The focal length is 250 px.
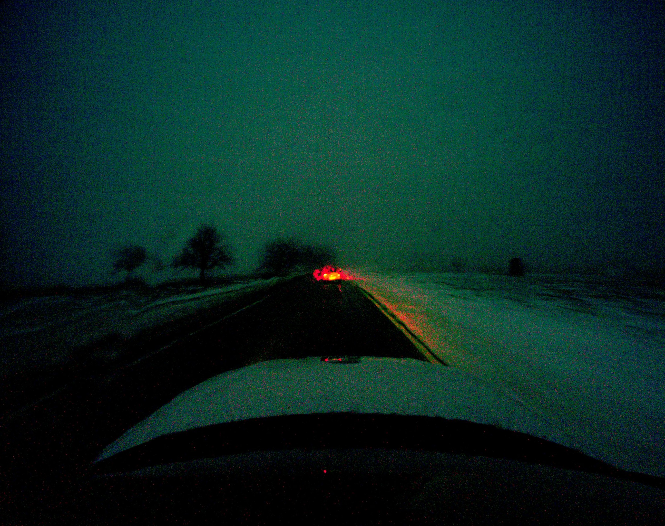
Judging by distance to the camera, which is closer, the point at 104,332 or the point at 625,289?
the point at 104,332

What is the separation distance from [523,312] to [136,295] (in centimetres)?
2201

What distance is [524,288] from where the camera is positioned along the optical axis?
15878mm

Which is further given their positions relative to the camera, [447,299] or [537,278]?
[537,278]

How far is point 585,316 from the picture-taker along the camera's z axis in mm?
7767

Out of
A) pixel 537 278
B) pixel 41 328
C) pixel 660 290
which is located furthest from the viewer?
pixel 537 278

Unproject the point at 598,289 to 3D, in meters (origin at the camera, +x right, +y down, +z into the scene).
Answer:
(15.73, 1.65, 14.96)

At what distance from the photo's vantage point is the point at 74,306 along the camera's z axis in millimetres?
12223

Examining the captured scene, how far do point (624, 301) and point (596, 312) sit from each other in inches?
164

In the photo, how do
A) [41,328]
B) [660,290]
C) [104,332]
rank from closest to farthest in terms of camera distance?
1. [104,332]
2. [41,328]
3. [660,290]

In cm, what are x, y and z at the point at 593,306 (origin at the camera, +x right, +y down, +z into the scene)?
(982, 169, 952)

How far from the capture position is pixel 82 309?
1096cm

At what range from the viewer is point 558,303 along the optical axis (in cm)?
1055

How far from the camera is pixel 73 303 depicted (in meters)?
13.8

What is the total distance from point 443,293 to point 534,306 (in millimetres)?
4506

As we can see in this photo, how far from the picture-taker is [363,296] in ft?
39.1

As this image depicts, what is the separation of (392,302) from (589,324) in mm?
5443

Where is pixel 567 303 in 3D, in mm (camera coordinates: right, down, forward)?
(9518, 1717, 10292)

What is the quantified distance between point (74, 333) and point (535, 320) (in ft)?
40.9

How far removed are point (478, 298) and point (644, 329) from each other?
5997 mm

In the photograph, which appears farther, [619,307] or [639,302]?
[639,302]

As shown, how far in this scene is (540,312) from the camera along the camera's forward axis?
8356 millimetres

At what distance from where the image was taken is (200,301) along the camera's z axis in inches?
464
